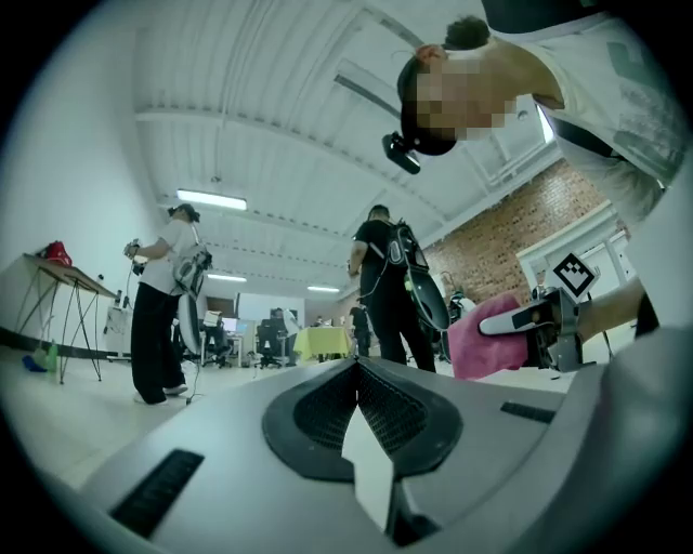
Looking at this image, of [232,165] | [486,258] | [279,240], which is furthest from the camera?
[279,240]

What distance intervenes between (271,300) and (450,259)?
611.9 cm

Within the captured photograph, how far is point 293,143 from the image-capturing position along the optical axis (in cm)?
167.1

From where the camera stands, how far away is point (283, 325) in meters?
4.037

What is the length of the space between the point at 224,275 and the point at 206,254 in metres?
4.049

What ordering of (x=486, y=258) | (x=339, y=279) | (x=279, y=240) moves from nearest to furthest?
(x=486, y=258) < (x=279, y=240) < (x=339, y=279)

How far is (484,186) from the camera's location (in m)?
2.352

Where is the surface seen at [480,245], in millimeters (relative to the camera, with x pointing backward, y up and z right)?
(-2667, 605, 2472)

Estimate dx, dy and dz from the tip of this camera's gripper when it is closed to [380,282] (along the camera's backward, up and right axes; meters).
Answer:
(-1.017, 0.006, 0.189)

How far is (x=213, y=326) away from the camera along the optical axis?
275.4 cm

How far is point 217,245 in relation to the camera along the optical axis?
3439 millimetres

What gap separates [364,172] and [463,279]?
2.701 m

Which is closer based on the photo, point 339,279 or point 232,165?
point 232,165

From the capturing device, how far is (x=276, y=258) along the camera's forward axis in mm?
4380

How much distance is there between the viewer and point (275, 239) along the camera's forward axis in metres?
3.664

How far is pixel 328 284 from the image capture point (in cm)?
620.3

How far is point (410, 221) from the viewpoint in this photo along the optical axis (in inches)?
139.30

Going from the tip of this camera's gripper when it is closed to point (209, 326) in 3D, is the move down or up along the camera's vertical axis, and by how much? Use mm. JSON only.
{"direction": "down", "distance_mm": 1001}

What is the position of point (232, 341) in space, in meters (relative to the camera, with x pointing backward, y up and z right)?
(-3.379, -1.631, -2.996)

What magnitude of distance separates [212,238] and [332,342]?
372.7cm

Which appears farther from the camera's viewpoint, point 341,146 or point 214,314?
point 214,314

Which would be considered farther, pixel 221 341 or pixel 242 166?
pixel 221 341

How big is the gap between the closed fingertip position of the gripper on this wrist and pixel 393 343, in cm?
103.3

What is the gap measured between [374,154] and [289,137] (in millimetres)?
1211

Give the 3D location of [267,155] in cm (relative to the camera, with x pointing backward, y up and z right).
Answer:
(-187.9, 174.6, -121.4)

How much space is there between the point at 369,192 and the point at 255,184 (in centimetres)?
198.5

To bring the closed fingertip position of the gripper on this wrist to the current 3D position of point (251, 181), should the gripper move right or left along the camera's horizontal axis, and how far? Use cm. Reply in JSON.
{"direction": "left", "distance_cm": 165.2}
